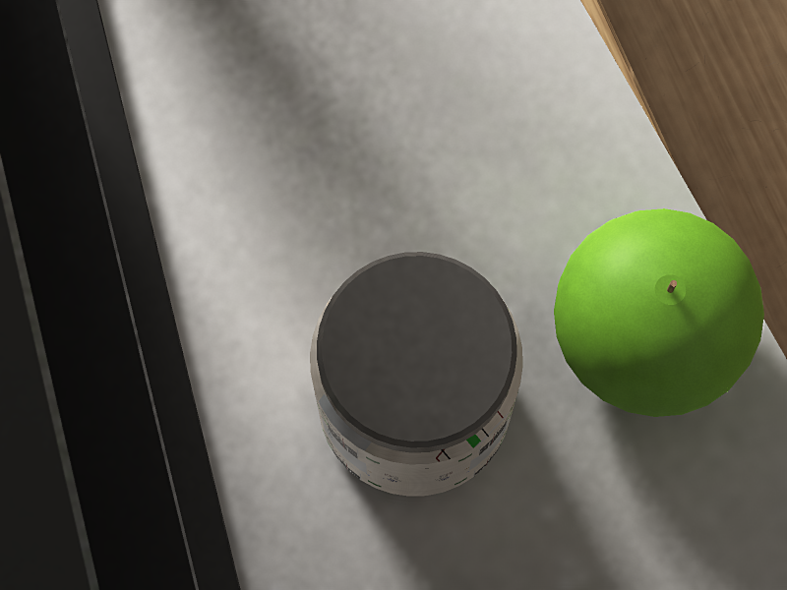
the jar @ [415, 373] real width: 7.8 cm.
range to the jar @ [415, 373]: 75.7 cm.
